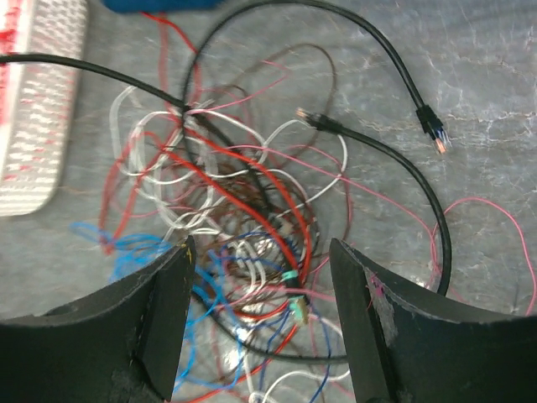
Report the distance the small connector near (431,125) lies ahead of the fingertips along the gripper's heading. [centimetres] It's 14 cm.
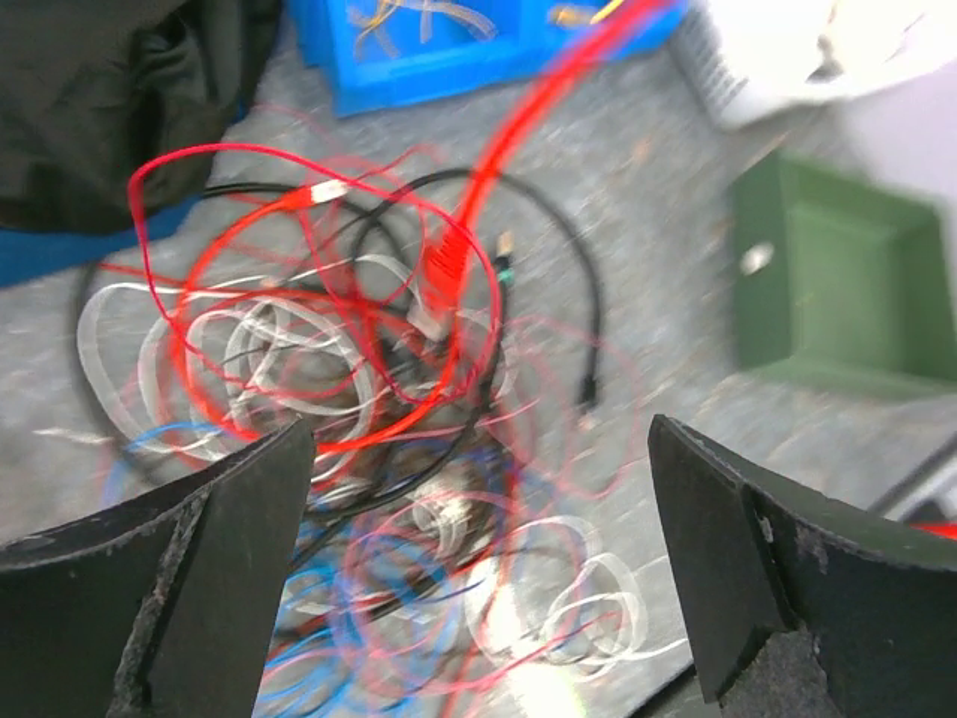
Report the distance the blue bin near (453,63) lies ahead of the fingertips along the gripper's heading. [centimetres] It's 34 cm.
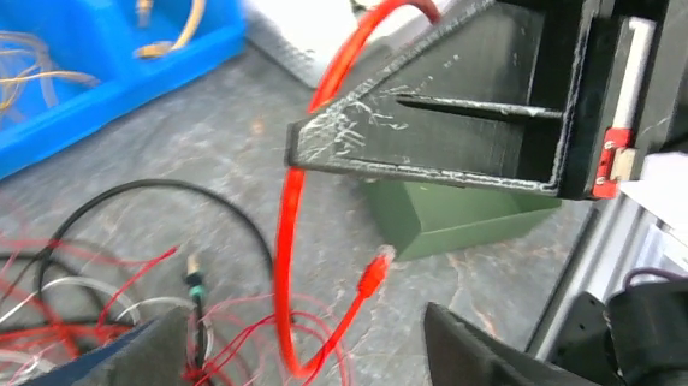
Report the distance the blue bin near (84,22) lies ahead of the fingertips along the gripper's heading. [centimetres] It's 33 cm.
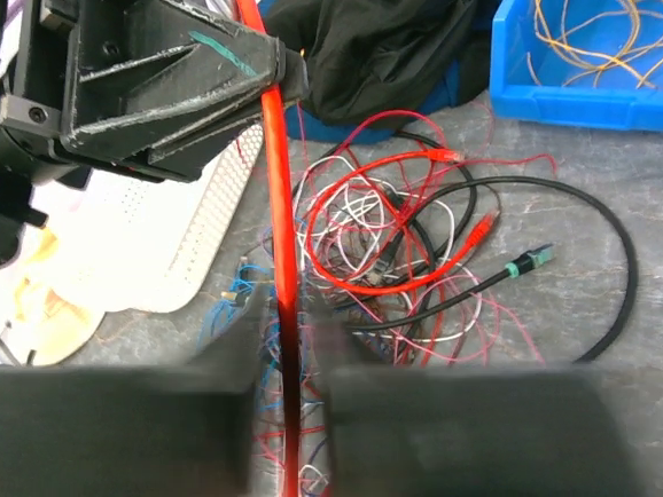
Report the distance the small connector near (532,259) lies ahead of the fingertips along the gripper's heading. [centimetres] It's 13 cm.
